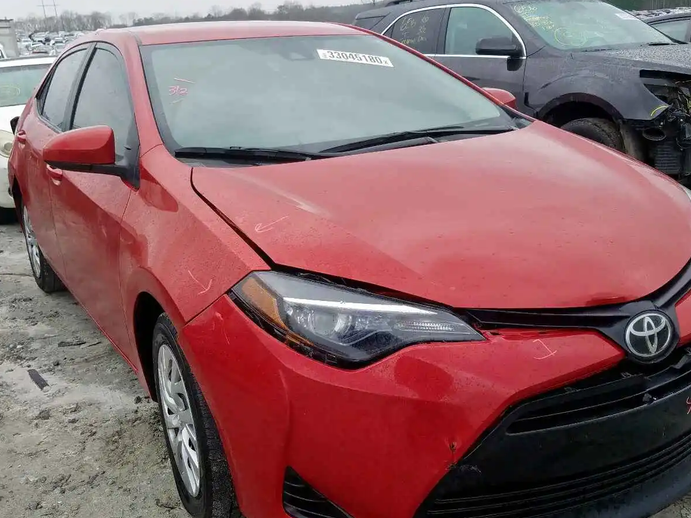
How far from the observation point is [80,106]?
3395 millimetres

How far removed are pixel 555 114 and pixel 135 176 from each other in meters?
4.08

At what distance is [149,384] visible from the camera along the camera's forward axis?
254 cm

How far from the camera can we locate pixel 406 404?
1570 mm

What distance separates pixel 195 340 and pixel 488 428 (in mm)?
813

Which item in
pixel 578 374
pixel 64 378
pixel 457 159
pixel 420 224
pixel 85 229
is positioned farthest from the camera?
pixel 64 378

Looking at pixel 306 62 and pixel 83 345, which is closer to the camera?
pixel 306 62

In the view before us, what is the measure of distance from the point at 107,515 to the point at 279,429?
106 centimetres

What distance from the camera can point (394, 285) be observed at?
1694 millimetres

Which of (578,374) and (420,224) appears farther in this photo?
(420,224)

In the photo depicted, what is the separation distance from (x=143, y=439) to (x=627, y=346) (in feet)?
6.48

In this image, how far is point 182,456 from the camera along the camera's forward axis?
2.28 m

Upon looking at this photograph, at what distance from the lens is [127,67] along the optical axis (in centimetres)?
283

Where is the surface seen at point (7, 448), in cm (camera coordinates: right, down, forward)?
(-135, 75, 288)

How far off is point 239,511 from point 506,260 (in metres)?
1.11

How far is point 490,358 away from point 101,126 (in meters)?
1.93

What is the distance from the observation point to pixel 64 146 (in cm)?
256

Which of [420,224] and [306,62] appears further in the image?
[306,62]

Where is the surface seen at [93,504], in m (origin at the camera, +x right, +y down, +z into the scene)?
(-0.86, 0.84, 2.47)

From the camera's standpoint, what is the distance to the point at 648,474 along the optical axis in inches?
69.8

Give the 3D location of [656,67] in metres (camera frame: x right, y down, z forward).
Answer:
(2.18, -1.34, 4.95)

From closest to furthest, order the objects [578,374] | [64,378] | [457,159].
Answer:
1. [578,374]
2. [457,159]
3. [64,378]

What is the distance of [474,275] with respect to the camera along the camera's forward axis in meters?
1.71
